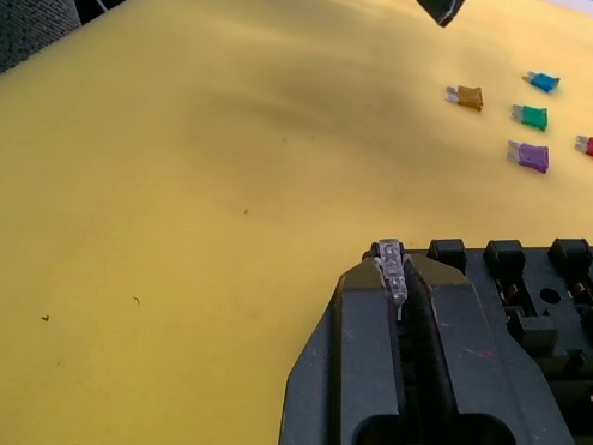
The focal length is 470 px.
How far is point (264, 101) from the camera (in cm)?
21.0
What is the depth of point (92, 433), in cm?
9.8
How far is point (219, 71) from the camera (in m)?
0.22
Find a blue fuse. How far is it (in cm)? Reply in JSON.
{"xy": [542, 82], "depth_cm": 28.5}
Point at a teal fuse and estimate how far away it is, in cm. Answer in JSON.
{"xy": [524, 113], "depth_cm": 24.9}
